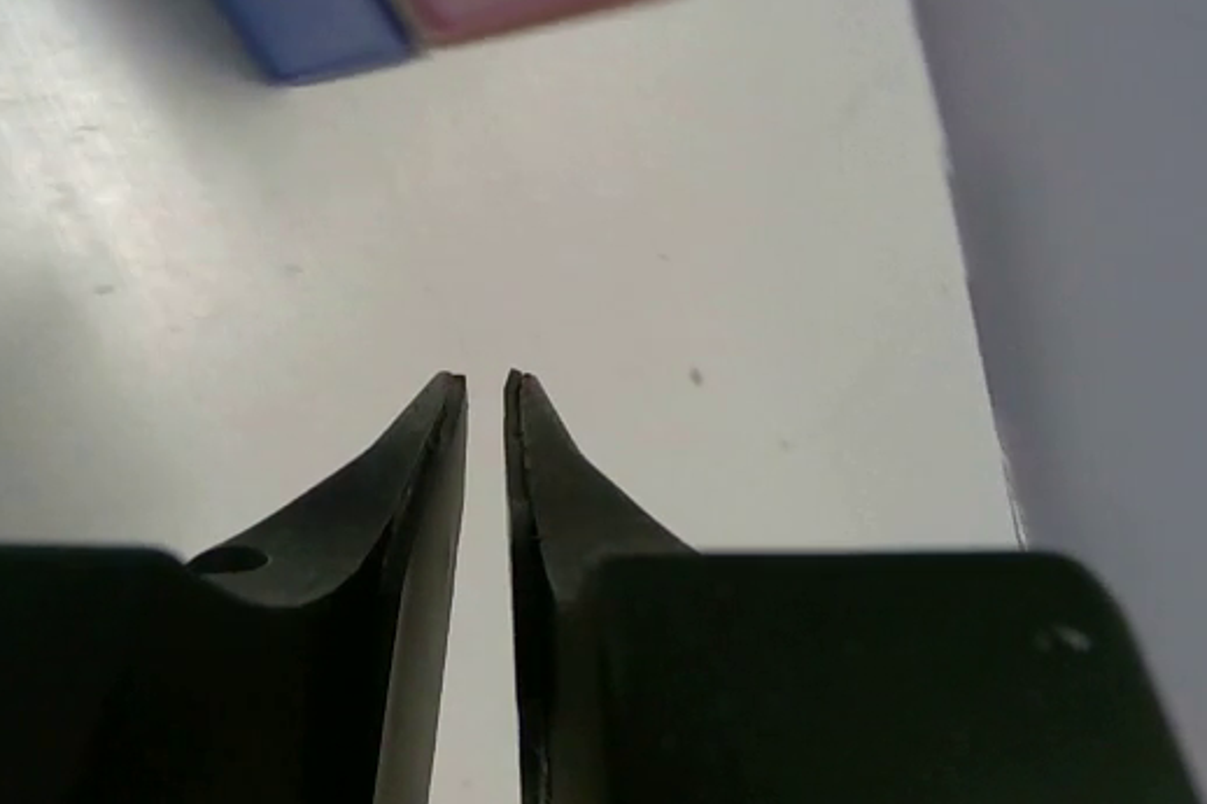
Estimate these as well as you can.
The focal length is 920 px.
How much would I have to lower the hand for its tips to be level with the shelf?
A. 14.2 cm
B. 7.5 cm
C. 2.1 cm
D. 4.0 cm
A. 14.2 cm
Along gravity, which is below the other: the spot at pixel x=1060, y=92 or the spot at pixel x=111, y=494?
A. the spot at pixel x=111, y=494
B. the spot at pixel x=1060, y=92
A. the spot at pixel x=111, y=494
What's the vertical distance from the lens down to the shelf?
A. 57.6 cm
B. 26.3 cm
B. 26.3 cm
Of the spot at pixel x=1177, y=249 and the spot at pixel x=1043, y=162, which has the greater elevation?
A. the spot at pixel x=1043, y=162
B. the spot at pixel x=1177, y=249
B. the spot at pixel x=1177, y=249
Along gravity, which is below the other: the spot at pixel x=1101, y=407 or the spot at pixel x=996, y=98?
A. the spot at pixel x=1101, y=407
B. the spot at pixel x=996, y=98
B. the spot at pixel x=996, y=98
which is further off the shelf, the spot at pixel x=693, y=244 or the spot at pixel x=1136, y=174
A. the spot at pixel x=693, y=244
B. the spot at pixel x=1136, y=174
B. the spot at pixel x=1136, y=174
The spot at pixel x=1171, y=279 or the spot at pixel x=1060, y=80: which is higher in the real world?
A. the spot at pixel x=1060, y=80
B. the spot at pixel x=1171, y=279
B. the spot at pixel x=1171, y=279
